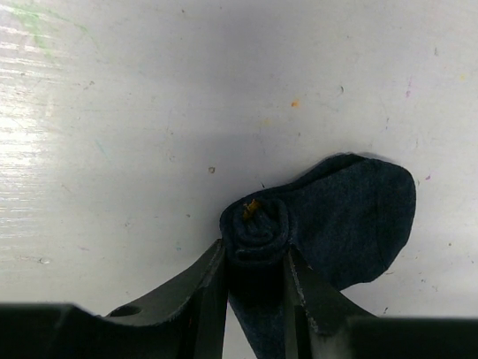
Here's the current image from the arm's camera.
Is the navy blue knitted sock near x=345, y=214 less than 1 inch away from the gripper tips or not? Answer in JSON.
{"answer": false}
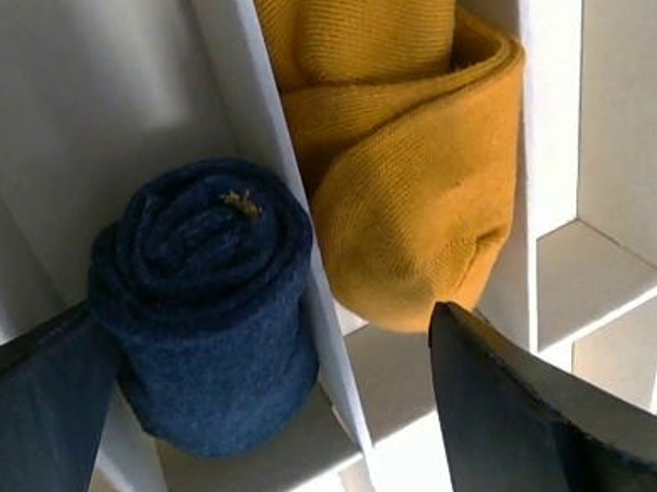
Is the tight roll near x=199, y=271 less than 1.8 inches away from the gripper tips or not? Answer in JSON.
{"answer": true}
